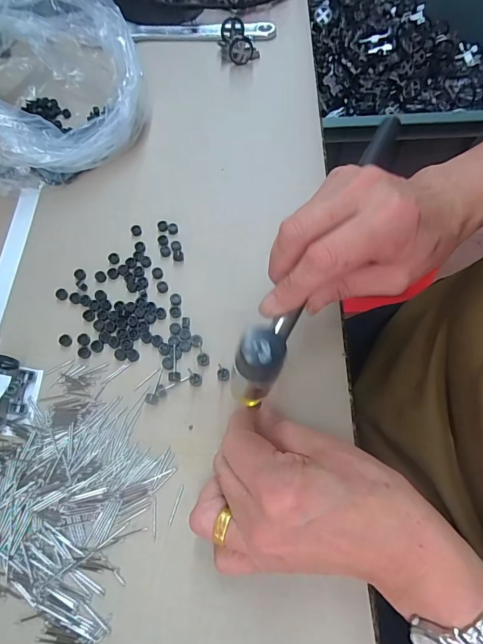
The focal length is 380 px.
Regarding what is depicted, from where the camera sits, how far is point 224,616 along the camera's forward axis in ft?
0.728

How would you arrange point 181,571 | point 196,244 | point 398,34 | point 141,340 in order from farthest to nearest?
point 398,34
point 196,244
point 141,340
point 181,571

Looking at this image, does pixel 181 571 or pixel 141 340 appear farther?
pixel 141 340

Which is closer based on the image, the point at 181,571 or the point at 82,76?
the point at 181,571

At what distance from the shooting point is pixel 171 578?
0.229 m

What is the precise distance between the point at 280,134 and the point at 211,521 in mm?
361

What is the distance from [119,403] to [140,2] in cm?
48.8

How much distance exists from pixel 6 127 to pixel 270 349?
0.305 m

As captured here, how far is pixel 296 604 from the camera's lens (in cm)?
22.4

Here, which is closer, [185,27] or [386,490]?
[386,490]

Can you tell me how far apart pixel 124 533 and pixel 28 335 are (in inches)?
6.65

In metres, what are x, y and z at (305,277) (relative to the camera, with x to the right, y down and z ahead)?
(0.032, -0.023, 0.197)

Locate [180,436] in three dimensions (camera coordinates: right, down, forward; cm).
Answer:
(-4.3, 7.9, 26.4)

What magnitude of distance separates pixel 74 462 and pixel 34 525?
43 mm

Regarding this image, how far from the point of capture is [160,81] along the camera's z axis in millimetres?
418

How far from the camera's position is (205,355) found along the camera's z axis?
28.5 cm

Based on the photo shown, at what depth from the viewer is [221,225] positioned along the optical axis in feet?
1.125

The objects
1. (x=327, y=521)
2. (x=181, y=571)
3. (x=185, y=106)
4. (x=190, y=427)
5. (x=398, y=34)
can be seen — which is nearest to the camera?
(x=327, y=521)

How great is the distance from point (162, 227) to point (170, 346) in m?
0.116

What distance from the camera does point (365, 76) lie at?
571 millimetres

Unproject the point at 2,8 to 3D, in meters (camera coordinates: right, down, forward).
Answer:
(-0.240, -0.314, 0.366)

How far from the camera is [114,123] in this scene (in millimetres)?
347

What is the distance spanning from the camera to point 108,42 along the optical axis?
14.67 inches
